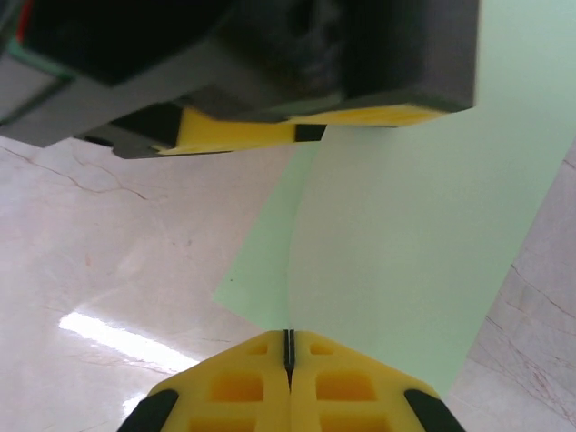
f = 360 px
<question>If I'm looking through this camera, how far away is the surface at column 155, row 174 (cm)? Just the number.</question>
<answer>15.0</answer>
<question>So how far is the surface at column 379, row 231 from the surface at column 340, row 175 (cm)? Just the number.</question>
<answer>2.9</answer>
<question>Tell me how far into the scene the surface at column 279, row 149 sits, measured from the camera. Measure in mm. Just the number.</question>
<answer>153</answer>
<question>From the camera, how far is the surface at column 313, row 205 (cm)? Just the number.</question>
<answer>15.1</answer>
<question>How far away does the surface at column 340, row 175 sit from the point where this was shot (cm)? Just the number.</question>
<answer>15.1</answer>
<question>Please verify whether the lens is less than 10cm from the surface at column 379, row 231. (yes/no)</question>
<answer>No.</answer>
